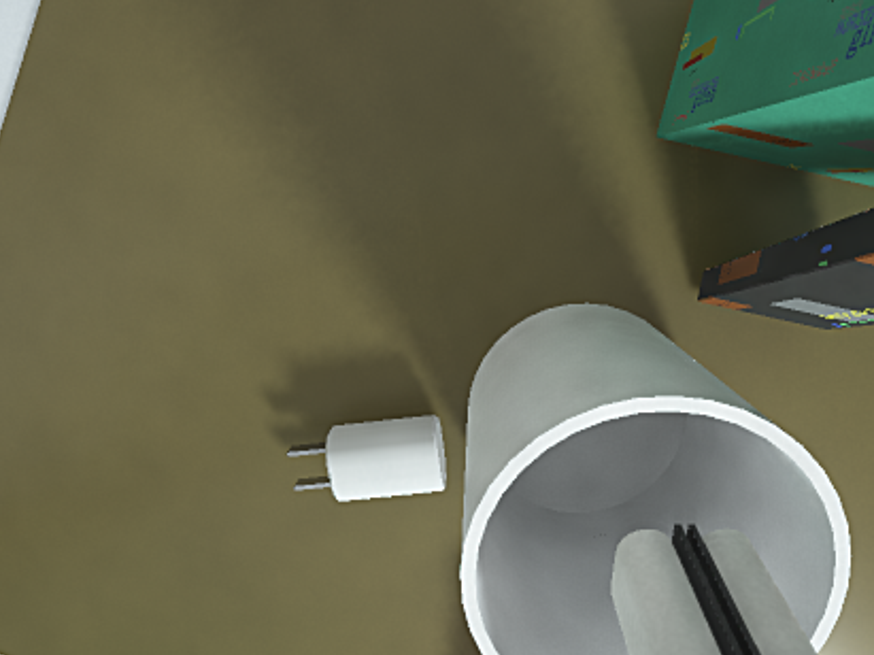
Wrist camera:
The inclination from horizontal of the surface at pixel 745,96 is 90 deg.
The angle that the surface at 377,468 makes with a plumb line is 88 deg.
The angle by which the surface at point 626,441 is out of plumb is 90 deg.
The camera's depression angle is 78 deg.
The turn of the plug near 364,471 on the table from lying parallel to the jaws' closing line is 7 deg.
